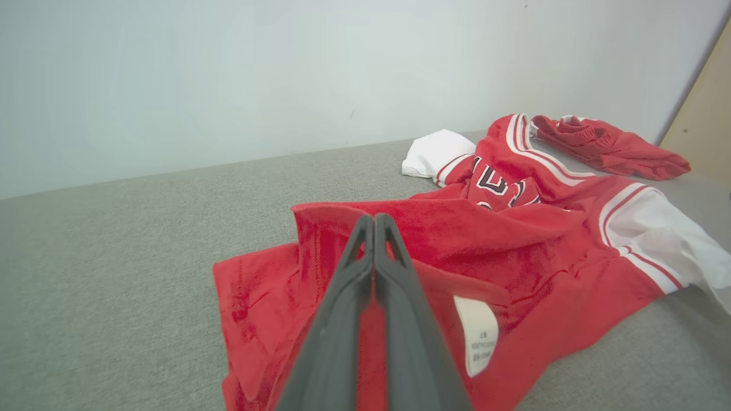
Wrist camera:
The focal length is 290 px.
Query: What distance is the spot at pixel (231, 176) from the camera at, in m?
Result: 0.34 m
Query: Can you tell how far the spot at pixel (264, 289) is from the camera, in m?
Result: 0.20 m
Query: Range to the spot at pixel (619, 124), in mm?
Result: 908 mm
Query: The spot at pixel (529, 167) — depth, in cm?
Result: 29 cm
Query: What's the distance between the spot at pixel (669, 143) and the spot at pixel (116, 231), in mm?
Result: 1600 mm
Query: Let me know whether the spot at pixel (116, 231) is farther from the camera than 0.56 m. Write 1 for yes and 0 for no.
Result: 0
